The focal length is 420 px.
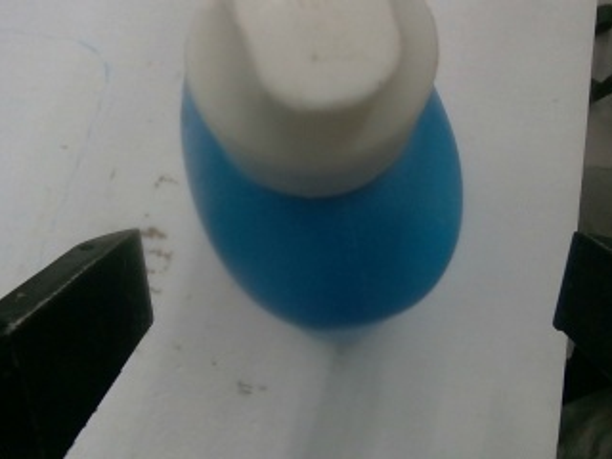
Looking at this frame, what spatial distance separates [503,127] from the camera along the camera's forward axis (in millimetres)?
248

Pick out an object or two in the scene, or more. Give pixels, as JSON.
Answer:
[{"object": "bottle", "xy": [326, 230]}]

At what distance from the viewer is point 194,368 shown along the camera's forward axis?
0.222 metres

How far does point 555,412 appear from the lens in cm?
21.0

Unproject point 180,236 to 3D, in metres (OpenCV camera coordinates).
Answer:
(-0.073, 0.004, 0.241)

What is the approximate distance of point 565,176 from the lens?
239mm

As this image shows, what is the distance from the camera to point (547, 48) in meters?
0.260

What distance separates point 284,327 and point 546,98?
210 millimetres

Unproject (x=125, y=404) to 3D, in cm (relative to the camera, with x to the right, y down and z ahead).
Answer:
(-9.6, 9.3, 21.9)

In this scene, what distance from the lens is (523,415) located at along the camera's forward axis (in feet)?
0.689

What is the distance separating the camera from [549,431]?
20.8 centimetres

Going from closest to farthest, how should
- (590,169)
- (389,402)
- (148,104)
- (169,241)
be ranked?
(389,402) < (169,241) < (148,104) < (590,169)

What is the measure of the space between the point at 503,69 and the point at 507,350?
17.0 cm

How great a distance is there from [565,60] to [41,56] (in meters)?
0.341

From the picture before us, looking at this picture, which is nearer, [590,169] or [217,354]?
[217,354]

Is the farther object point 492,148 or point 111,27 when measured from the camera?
point 111,27

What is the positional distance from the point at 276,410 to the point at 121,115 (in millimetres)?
200

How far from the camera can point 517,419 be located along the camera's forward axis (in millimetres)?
210
